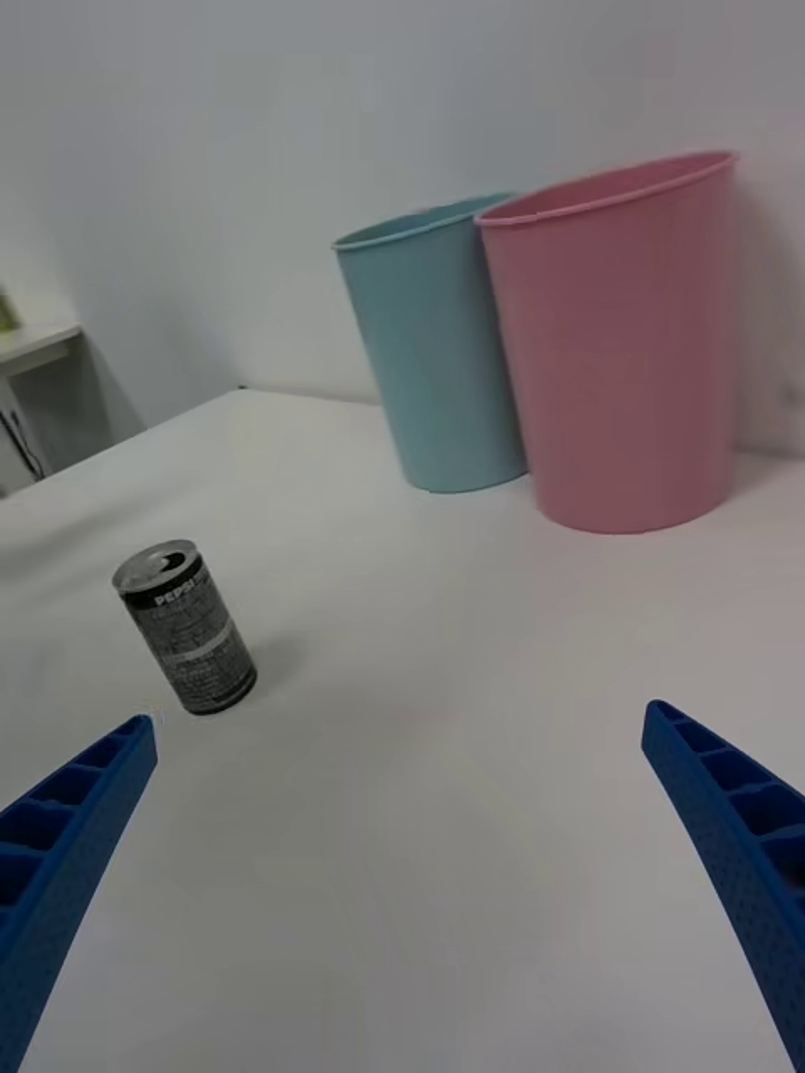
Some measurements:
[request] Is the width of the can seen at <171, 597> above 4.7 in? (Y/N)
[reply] N
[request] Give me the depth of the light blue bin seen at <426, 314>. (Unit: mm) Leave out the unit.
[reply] 516
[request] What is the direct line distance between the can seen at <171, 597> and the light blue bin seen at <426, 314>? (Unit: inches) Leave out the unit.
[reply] 11.6
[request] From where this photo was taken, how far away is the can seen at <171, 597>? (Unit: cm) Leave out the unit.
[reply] 37.3
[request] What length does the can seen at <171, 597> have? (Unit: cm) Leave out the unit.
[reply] 11.0
